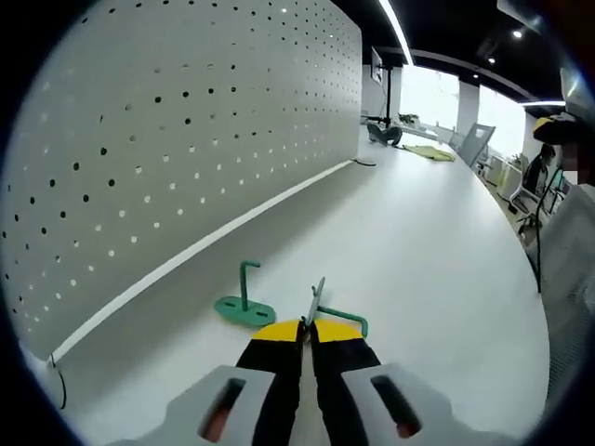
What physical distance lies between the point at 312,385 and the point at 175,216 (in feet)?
0.564

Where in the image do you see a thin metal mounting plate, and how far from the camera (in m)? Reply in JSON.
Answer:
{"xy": [316, 299], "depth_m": 0.130}

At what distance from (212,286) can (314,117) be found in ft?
0.900

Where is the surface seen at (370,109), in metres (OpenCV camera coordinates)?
(1.801, -3.128, 4.310)

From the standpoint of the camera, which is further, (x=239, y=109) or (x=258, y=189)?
(x=258, y=189)

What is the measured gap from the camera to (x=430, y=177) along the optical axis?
406 millimetres

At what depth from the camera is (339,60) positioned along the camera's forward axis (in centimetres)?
26.6

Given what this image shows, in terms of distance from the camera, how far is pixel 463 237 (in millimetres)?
205

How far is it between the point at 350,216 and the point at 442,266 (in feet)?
0.424

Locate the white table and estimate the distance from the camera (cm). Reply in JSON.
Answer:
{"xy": [437, 251], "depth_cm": 18.5}

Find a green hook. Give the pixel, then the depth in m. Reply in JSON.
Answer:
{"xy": [245, 302], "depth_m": 0.125}

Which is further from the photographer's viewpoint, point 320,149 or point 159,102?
point 320,149

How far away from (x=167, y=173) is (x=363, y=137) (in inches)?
36.21

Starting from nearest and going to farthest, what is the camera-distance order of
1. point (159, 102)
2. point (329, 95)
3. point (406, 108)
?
point (159, 102)
point (329, 95)
point (406, 108)

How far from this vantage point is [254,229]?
218 millimetres

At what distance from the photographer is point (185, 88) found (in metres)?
0.111

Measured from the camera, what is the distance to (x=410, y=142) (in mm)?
909

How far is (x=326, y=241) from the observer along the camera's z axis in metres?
0.203

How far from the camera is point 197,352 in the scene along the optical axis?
0.099 meters

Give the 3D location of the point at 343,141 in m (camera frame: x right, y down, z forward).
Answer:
(0.089, -0.185, 0.391)
